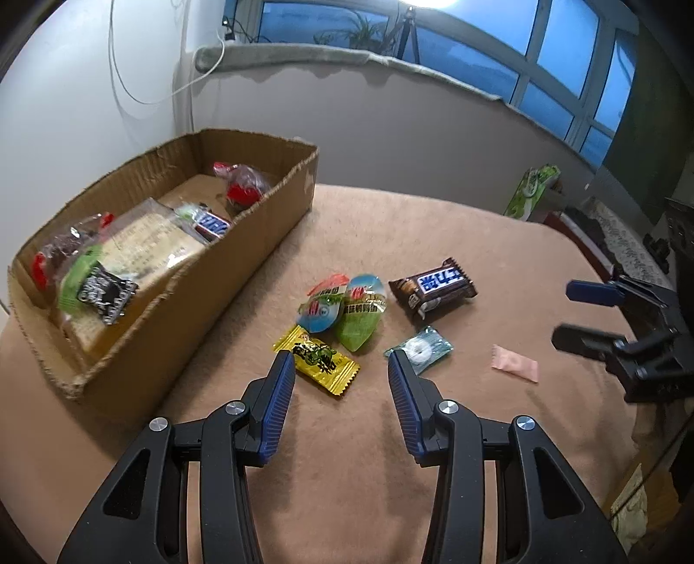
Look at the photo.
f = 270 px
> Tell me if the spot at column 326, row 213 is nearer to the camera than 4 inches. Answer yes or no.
No
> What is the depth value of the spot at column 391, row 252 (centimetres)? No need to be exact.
24 centimetres
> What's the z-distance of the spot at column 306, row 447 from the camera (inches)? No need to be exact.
5 inches
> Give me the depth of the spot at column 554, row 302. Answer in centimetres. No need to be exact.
24 centimetres
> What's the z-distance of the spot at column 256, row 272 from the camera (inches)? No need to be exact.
8 inches
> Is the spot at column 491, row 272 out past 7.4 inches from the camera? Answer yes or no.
Yes
